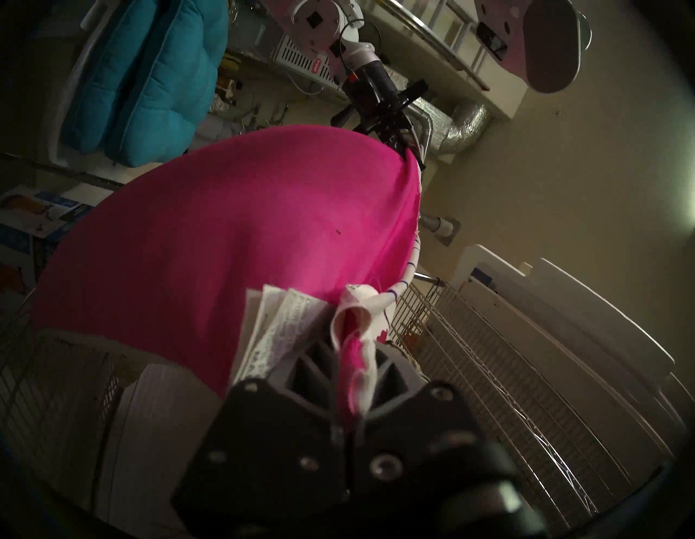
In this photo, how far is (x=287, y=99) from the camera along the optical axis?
234.6cm

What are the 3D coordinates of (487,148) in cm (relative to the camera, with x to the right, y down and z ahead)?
(144.4, -114.5, 248.4)

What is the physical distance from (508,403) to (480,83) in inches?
98.15

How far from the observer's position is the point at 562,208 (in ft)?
5.637

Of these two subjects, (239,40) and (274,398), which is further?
(239,40)

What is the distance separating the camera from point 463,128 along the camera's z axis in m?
2.446

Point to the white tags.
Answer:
(278, 324)

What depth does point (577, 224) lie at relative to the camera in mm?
1595

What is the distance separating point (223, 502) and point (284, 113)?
9.224 feet

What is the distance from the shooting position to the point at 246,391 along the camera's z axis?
7.3 centimetres

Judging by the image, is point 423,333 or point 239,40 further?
point 239,40

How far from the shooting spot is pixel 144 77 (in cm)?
41.7

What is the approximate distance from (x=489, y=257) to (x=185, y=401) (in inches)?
45.26

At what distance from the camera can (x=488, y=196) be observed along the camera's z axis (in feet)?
7.729

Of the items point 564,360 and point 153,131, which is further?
point 564,360

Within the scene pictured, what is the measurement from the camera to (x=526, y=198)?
6.577ft

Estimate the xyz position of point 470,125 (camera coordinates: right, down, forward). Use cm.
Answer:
(124.1, -134.6, 242.9)

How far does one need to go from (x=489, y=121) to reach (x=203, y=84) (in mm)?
2844
